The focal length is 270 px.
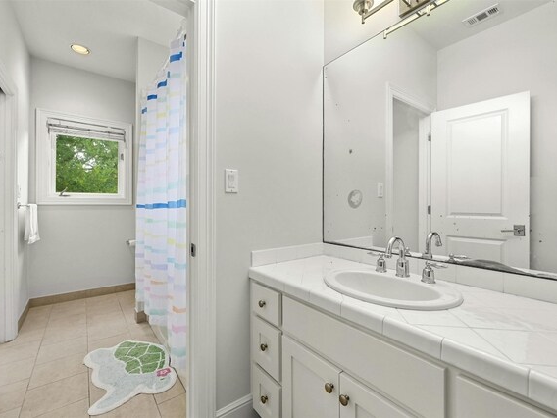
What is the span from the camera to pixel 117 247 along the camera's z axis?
337 cm

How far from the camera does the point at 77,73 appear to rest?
315 cm

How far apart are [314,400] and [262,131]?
46.2 inches

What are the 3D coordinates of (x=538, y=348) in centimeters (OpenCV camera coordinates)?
(57, 30, 57)

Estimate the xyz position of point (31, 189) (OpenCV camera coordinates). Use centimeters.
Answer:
(-252, -20, 290)

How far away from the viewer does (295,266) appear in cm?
137

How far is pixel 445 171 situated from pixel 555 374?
85cm

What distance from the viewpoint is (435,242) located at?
1146mm

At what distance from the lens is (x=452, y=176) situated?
1.13 meters

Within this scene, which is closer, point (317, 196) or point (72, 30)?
point (317, 196)

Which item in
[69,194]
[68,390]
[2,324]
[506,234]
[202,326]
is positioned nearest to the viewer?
[506,234]

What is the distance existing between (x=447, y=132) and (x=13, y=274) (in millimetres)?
3134

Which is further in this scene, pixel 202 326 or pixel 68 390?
pixel 68 390

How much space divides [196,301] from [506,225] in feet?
4.18

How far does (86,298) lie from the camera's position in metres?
3.15

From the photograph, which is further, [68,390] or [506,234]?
[68,390]

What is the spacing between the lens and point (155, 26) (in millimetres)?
2378

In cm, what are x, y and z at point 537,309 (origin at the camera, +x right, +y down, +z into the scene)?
(78, 30, 79)

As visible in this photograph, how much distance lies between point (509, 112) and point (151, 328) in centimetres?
277

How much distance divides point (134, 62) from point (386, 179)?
2997mm

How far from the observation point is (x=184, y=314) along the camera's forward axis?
5.19ft

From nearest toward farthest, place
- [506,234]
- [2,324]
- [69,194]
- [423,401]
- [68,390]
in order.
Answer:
[423,401], [506,234], [68,390], [2,324], [69,194]

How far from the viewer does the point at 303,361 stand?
1.01 m
